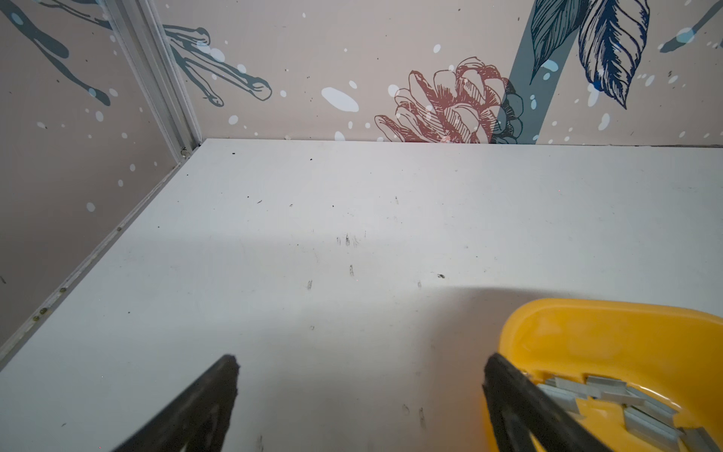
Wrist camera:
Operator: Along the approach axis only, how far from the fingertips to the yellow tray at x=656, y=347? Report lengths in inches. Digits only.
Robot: 1.9
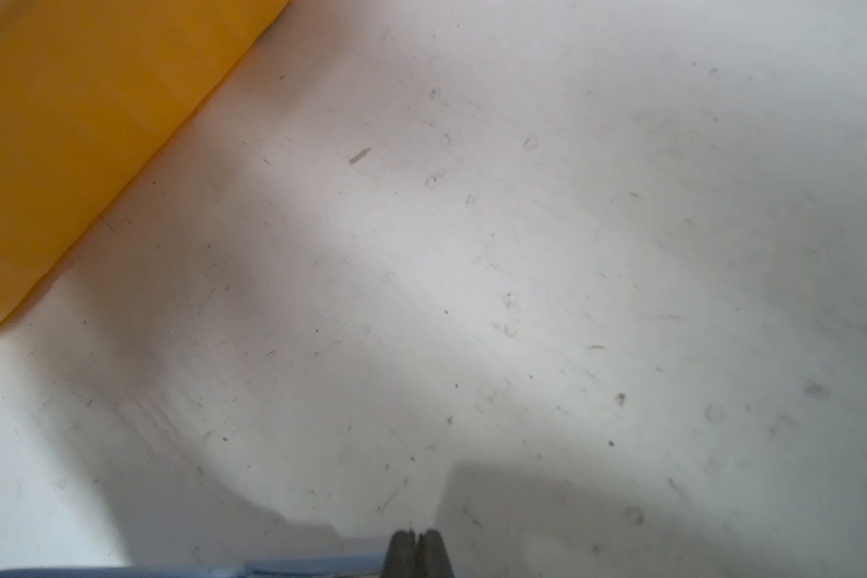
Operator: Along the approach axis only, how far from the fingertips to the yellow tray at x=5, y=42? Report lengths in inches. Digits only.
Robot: 2.8
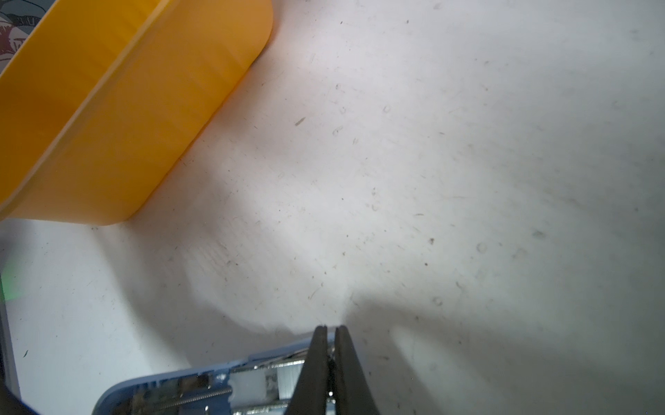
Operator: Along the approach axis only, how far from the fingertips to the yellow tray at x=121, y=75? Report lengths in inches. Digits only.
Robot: 3.1
